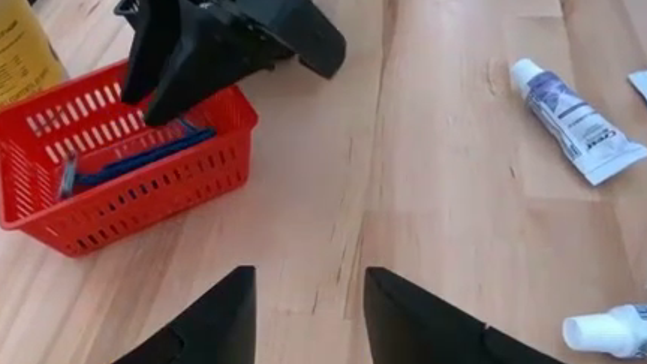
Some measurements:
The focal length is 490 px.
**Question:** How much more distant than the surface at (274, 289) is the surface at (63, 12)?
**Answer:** roughly 23.2 centimetres

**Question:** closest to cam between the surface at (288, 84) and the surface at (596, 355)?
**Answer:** the surface at (596, 355)

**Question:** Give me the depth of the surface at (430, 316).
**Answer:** roughly 8.0 centimetres

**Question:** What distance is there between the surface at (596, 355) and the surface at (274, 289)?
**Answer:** roughly 16.0 centimetres

